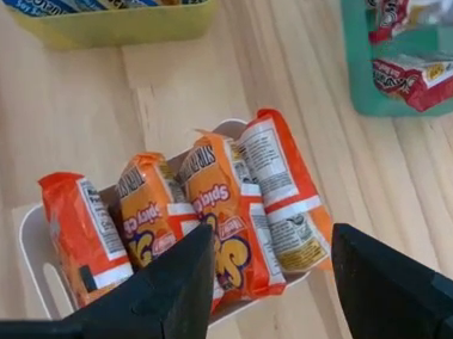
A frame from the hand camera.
Must the end effector translate rightward to align with the yellow tray located at [89, 30]? -> no
Please say distance from gripper finger tip until the orange-red packet located at [83, 229]. -> approx. 6.3 inches
Teleop check — nudging the hand 8.1 inches forward, would it still be short of the orange-and-white packet located at [160, 217]? -> no
Sideways move to line up with the orange-and-white packet located at [160, 217], please. -> left: 2.5 inches
